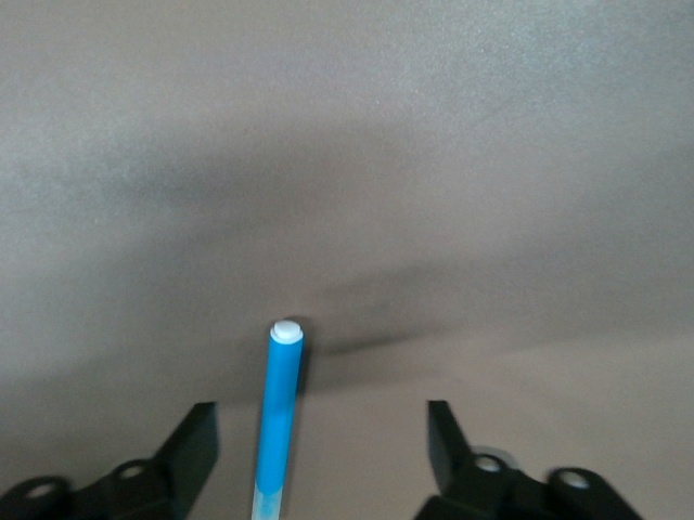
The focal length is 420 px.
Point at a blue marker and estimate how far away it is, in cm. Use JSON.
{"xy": [285, 346], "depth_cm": 19.3}
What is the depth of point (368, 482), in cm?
23.5
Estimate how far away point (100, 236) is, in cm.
19.2
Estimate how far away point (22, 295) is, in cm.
20.2
